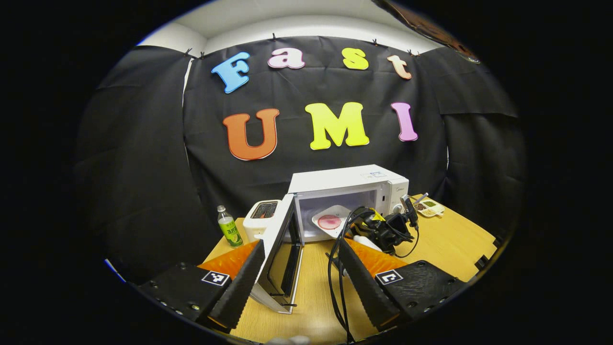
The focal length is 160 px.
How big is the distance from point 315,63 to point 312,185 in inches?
32.20

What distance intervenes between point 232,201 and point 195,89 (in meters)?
0.792

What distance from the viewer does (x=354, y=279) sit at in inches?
3.51

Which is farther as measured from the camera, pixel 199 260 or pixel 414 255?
pixel 199 260

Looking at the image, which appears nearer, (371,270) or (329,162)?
(371,270)

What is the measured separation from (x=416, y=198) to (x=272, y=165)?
825 mm

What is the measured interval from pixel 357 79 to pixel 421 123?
53.4 centimetres

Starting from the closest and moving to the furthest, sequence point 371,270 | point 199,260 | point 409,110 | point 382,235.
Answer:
point 371,270
point 382,235
point 199,260
point 409,110

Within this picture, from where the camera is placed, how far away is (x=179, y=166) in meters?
0.588

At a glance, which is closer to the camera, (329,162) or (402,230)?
(402,230)

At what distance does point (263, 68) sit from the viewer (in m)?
0.656

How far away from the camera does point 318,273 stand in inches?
13.93

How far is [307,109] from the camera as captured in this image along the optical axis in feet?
2.442

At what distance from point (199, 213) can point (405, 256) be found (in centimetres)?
96.3

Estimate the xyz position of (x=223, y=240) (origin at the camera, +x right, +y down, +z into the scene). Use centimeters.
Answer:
(-34.2, 31.5, 52.2)

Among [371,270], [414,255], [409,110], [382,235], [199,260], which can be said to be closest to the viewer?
[371,270]

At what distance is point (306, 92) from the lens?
0.724 meters

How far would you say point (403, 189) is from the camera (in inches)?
16.44

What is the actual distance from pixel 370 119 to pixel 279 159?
1.891 ft

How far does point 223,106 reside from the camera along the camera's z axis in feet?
2.174

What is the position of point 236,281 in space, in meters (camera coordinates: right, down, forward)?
(-0.045, 0.079, 0.069)

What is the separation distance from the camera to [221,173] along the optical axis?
708 millimetres

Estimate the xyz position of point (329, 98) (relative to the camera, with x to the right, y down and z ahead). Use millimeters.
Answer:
(135, -475, 743)
